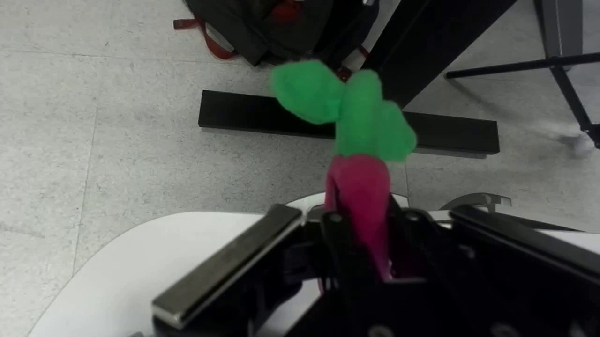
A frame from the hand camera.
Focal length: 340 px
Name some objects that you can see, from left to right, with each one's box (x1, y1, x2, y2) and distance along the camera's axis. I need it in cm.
- black backpack: [174, 0, 379, 70]; 69.1 cm
- black metal stand: [198, 0, 516, 157]; 38.9 cm

